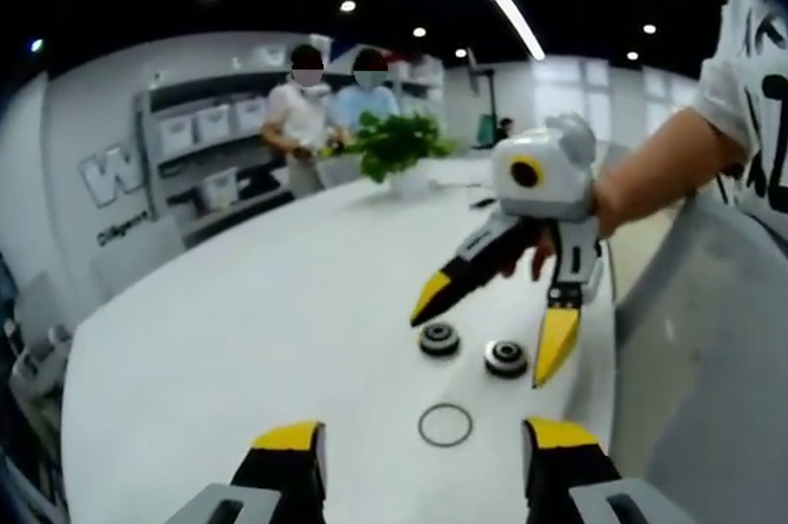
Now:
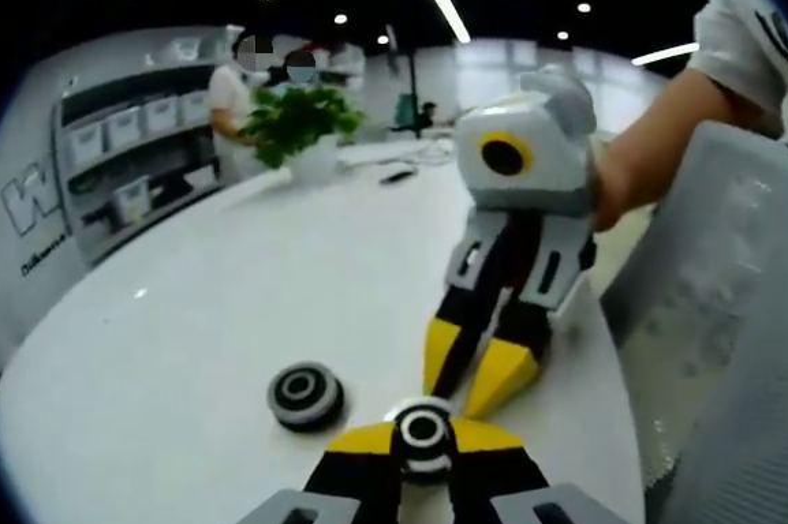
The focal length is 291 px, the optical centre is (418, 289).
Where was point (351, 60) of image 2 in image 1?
[431, 72]
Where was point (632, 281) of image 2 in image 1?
[636, 297]
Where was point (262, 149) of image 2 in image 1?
[367, 165]
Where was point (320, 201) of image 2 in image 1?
[421, 217]
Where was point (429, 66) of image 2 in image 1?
[507, 80]
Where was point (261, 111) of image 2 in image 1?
[365, 131]
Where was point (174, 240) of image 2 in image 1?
[289, 233]
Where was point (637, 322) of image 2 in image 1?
[636, 324]
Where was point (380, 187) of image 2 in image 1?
[470, 210]
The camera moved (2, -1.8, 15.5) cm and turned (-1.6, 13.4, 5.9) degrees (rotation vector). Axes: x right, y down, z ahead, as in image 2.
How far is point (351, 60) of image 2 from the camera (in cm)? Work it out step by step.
In image 1: (431, 72)
Lens distortion: too large to triangulate
Depth ≈ 347.6 cm
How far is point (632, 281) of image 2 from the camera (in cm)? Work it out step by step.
In image 1: (636, 297)
Lens distortion: too large to triangulate
Depth ≈ 19.8 cm
